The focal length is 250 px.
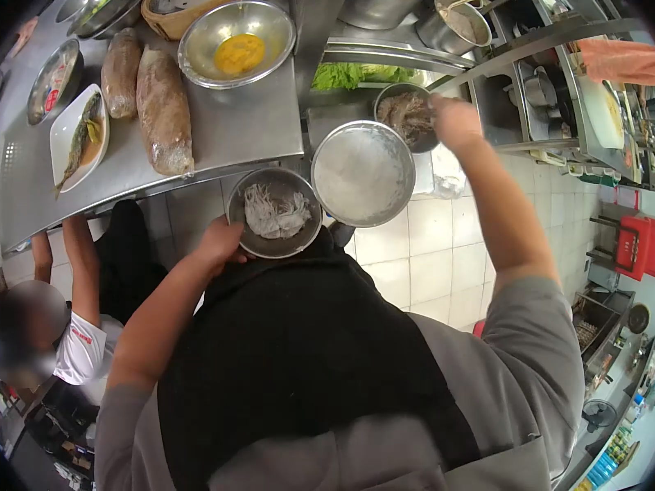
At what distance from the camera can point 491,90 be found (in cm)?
98.9

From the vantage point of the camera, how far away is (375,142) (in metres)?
0.521

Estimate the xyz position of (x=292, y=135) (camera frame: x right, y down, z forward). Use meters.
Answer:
(-0.049, -0.151, 0.320)

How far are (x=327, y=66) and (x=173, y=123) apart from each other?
0.325 meters

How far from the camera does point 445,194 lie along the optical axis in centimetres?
84.7

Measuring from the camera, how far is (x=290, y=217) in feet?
1.543

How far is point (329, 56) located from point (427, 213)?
43.14 inches

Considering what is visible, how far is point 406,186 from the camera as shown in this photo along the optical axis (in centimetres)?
47.5

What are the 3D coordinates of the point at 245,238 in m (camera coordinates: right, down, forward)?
(-0.161, -0.013, 0.480)

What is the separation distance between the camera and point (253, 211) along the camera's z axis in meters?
0.475

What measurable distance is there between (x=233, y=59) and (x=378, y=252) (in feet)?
3.638

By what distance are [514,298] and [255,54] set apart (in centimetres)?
45.9

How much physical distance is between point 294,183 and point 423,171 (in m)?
0.325

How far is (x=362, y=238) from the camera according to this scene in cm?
122.1

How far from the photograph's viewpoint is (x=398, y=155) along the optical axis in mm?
483

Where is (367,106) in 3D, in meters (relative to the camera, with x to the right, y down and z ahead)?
(0.096, -0.335, 0.536)

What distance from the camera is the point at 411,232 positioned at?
1.266 metres

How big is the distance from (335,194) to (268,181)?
6.06 inches
